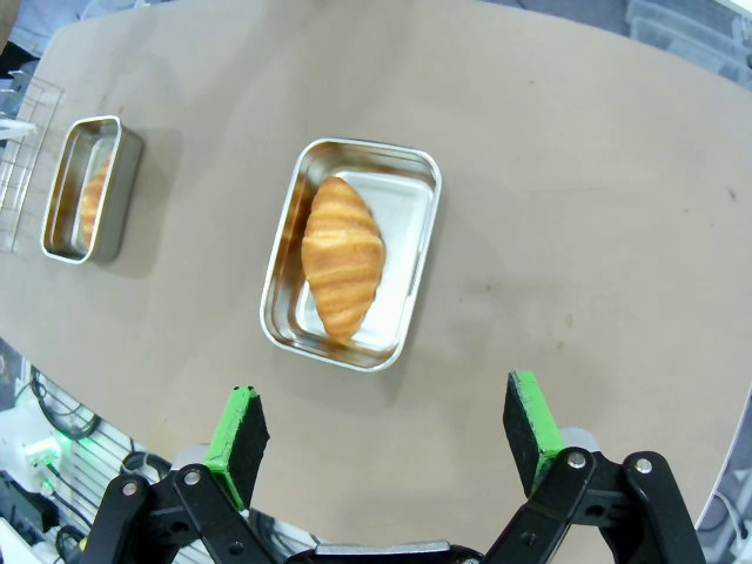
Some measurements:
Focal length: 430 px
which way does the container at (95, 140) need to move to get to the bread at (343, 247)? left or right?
right
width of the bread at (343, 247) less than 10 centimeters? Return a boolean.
true
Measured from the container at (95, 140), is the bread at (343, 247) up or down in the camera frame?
down
